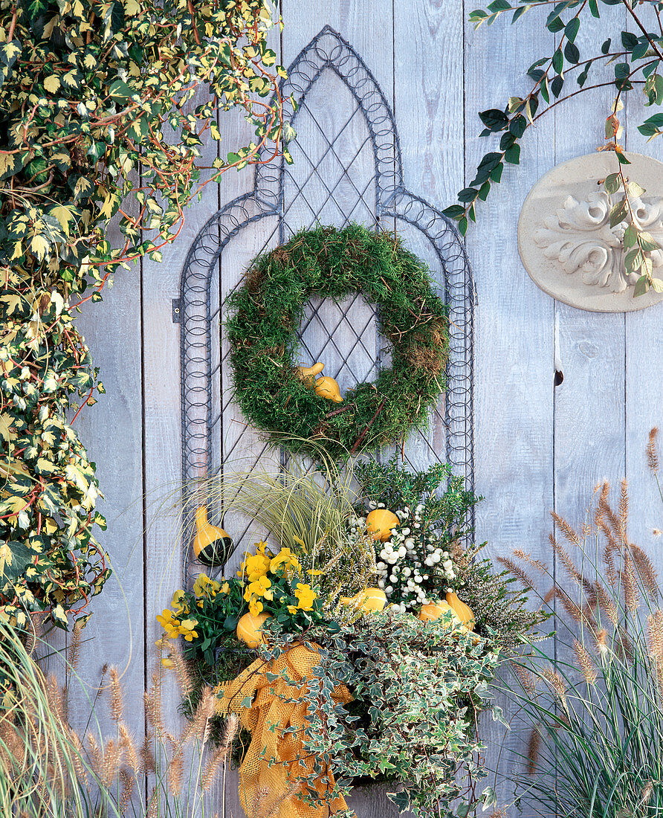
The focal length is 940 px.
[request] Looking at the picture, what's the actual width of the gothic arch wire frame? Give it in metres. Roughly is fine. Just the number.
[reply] 0.4
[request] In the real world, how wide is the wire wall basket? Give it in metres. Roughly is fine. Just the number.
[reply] 0.4
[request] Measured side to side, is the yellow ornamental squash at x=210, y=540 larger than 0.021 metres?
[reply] Yes
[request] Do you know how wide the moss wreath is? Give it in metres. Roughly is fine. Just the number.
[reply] 0.3
